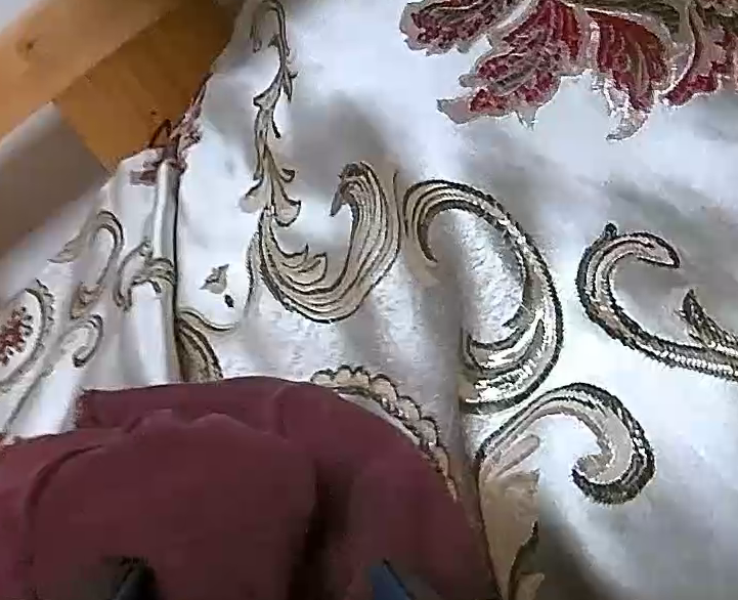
Input: camera to the surface at (305, 38) longer than camera to the bedspread at (706, 173)?
Options: Yes | No
Output: Yes
Input: Of the surface at (167, 285) and the surface at (561, 303), which is a longer way from the camera?
Options: the surface at (561, 303) | the surface at (167, 285)
Output: the surface at (167, 285)
Input: depth from camera for the surface at (472, 541)
Options: 0.582 m | 1.109 m | 0.160 m | 0.306 m
Output: 0.160 m
Input: From this vantage point, how far off is the surface at (369, 465)?
Options: 0.081 m | 0.166 m | 0.342 m
Output: 0.166 m
Input: how far apart the bedspread at (706, 173) and the surface at (369, 465)
Options: 0.044 m | 0.181 m | 0.113 m | 0.071 m
Output: 0.113 m
Input: Which is closer to the camera if you compare the surface at (311, 117) and the surface at (54, 15)?
Options: the surface at (54, 15) | the surface at (311, 117)
Output: the surface at (311, 117)
